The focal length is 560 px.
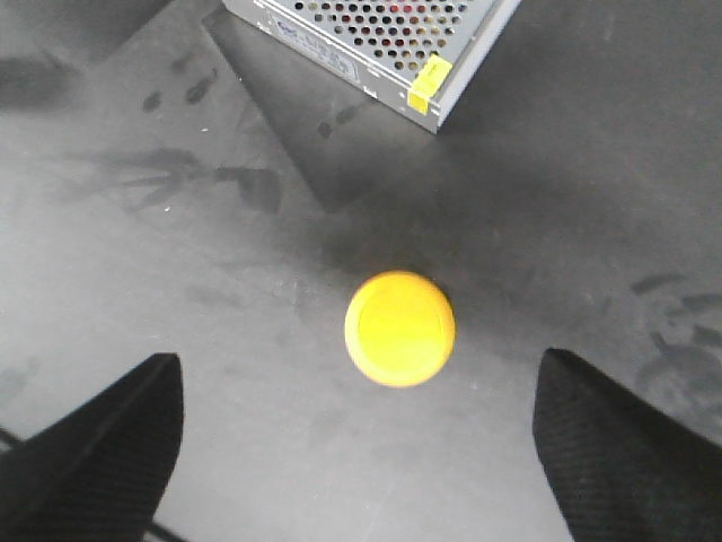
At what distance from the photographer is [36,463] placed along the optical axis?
0.249 feet

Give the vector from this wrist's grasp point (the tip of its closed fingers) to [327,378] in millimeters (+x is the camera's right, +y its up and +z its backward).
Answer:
(-16, -31, -150)

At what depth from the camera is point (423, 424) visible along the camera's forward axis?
0.265 m

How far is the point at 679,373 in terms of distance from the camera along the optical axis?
25.9 cm

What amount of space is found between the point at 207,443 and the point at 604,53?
27.2 centimetres

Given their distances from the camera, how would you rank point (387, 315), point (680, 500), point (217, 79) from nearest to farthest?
point (680, 500) < point (387, 315) < point (217, 79)

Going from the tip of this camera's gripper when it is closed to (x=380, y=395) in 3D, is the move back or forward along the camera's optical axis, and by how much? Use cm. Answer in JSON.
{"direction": "forward", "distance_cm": 14.7}

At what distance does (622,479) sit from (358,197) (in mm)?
207

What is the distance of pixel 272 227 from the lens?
0.923ft

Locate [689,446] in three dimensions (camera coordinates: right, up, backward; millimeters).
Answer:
(47, -28, -81)

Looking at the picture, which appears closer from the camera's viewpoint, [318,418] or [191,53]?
[318,418]

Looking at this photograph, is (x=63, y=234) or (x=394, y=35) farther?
(x=63, y=234)

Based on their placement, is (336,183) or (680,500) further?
(336,183)

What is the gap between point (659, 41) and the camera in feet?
0.914

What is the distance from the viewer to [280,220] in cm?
28.1

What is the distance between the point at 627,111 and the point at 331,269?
0.164 metres

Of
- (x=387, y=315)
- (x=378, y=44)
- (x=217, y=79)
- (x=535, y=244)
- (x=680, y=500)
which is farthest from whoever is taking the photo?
(x=217, y=79)

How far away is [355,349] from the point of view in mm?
199

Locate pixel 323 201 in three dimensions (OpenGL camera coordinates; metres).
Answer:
(-0.019, 0.026, -0.281)

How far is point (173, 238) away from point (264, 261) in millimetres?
49

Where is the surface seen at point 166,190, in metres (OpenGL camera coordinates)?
(-0.100, 0.032, -0.288)

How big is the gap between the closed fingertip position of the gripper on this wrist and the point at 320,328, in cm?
15.5

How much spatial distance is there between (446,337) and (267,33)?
7.44 inches

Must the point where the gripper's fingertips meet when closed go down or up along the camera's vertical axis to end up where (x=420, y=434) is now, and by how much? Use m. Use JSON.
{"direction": "down", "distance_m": 0.056}

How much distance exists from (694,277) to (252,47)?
0.805 ft

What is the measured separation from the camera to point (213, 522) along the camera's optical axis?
10.47 inches

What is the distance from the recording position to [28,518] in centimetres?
6.6
